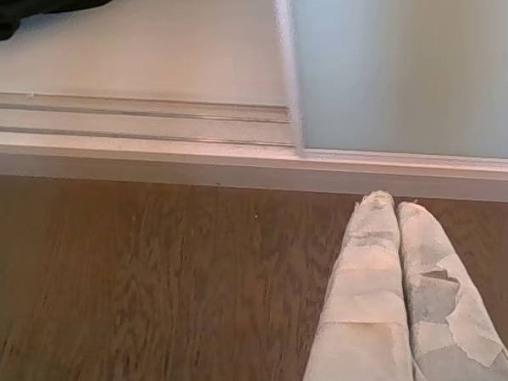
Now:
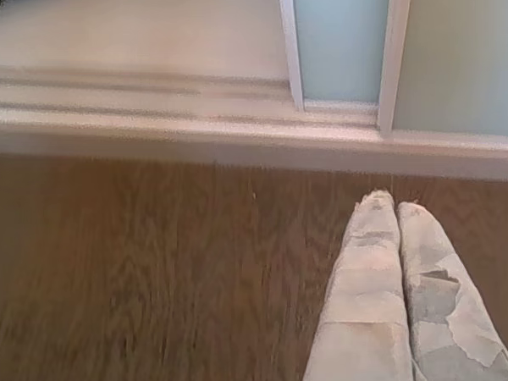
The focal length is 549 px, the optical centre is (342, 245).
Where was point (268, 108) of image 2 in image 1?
[270, 132]
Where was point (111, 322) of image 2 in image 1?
[114, 339]
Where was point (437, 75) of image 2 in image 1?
[433, 100]
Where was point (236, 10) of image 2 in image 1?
[240, 40]
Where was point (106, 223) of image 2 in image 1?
[111, 244]
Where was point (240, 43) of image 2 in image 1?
[244, 71]
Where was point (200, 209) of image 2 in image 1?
[203, 230]
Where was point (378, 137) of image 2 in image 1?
[377, 159]
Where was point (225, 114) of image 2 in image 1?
[229, 138]
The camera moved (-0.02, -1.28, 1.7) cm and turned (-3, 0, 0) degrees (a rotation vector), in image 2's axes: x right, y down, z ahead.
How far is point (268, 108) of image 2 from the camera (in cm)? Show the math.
Match in image 1: (270, 132)
Lens distortion: small
Corrected for the turn = (270, 132) rotated by (3, 0, 0) degrees = (269, 102)
Shift in y = 102 − 108 = -6 px, too small to triangulate
Estimated depth ≈ 74.7 cm
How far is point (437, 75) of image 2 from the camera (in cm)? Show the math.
Match in image 1: (433, 100)
Lens distortion: small
Corrected for the turn = (433, 100) rotated by (3, 0, 0) degrees = (434, 69)
Shift in y = 69 − 75 = -6 px, too small to triangulate
Estimated depth ≈ 61.7 cm
